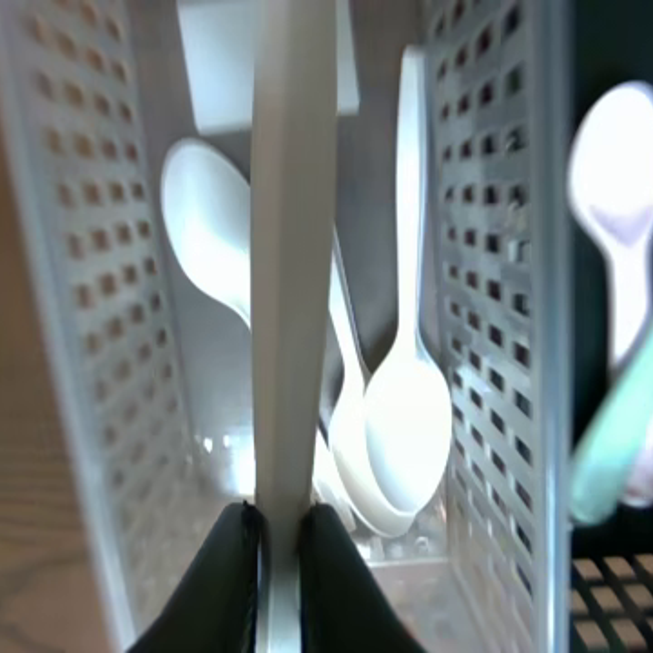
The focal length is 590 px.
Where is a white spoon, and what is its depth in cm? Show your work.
Position in the image: (407, 392)
Opposite edges: (408, 48), (408, 510)
Span in pixels = 510 - 48 = 462 px
True span ~ 17.8 cm
Distance = focal length * true span / span in pixels = 590 * 17.8 / 462 = 22.7 cm
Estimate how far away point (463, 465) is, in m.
0.223
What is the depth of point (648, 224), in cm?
20.4
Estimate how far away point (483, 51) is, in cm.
16.1
